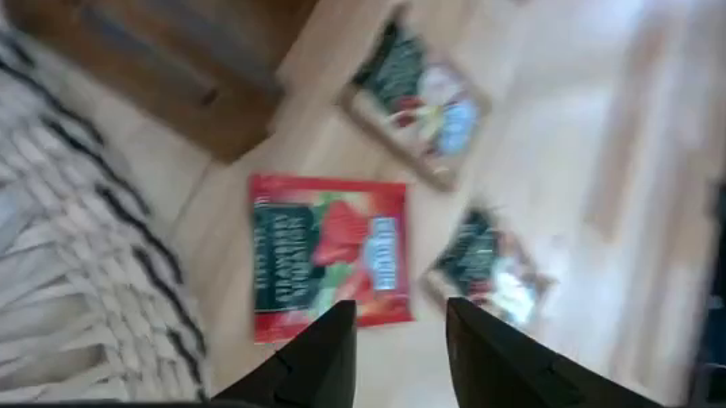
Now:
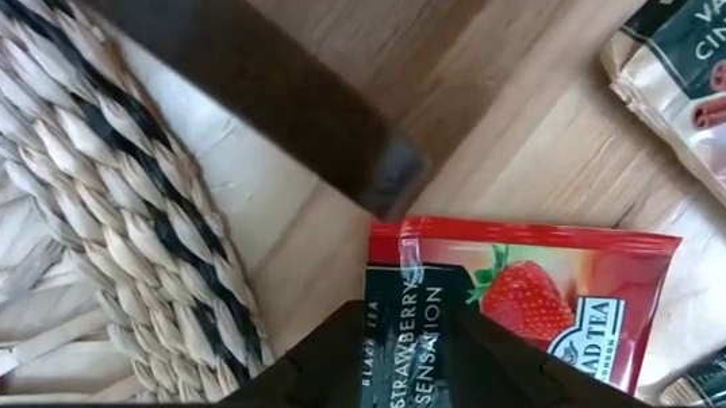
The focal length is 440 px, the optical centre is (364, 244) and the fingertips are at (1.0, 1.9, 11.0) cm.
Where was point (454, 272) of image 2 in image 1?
[302, 208]
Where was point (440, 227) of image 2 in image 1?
[287, 181]
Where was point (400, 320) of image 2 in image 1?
[276, 238]
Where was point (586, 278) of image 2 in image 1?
[371, 208]
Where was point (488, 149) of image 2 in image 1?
[297, 144]
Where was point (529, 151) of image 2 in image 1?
[321, 145]
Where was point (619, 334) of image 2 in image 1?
[394, 236]
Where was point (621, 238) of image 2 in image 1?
[380, 185]
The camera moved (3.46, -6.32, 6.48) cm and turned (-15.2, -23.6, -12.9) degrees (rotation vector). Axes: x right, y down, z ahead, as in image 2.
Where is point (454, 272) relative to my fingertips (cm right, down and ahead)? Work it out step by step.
Match in image 1: (302, 208)
Lens distortion: small
Without the rotation = (302, 208) rotated by (15.2, 23.6, 12.9) degrees = (513, 88)
Disparity in y = 88 - 272 = -184 px
Pixels from centre = 88 - 244 = -156 px
Depth = (focal length * move down - pixels from centre * move ahead) / disparity = (440 * (-6.32) - (-156) * 6.48) / (-184) = (-2780.8 - (-1010.88)) / (-184) = -1769.92 / (-184) = 9.6 cm
Right of the camera = (x - centre x) * depth / focal length = (454 - 364) * 9.6 / 440 = 2.0 cm
Down from the camera = (y - centre y) * depth / focal length = (272 - 244) * 9.6 / 440 = 0.6 cm
Offset = (right, down, depth) - fingertips = (2.0, 0.6, 9.6) - (1.0, 1.9, 11.0) = (1.0, -1.3, -1.4) cm
Between the fingers? maybe
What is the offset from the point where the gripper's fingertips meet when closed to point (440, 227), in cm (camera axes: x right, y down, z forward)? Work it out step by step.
Match in image 1: (287, 181)
Lens distortion: small
Without the rotation = (287, 181) rotated by (15.2, 23.6, 12.9) degrees = (504, 55)
Disparity in y = 55 - 227 = -172 px
Pixels from centre = 55 - 244 = -189 px
Depth = (focal length * move down - pixels from centre * move ahead) / disparity = (440 * (-6.32) - (-189) * 6.48) / (-172) = (-2780.8 - (-1224.72)) / (-172) = -1556.08 / (-172) = 9.0 cm
Right of the camera = (x - centre x) * depth / focal length = (440 - 364) * 9.0 / 440 = 1.6 cm
Down from the camera = (y - centre y) * depth / focal length = (227 - 244) * 9.0 / 440 = -0.3 cm
Offset = (right, down, depth) - fingertips = (1.6, -0.3, 9.0) - (1.0, 1.9, 11.0) = (0.6, -2.2, -2.0) cm
Between the fingers? no
